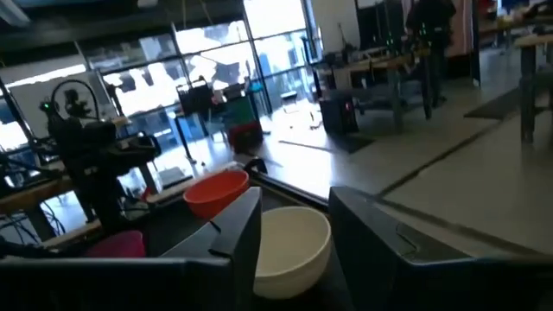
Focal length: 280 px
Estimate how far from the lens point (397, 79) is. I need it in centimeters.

approx. 352.5 centimeters

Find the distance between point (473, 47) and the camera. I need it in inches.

approx. 196.3 inches

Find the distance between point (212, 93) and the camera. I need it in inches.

approx. 175.4 inches

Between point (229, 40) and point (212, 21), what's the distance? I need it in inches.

approx. 15.4 inches

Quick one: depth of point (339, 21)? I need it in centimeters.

approx. 435.3 centimeters

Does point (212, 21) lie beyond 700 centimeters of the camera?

no

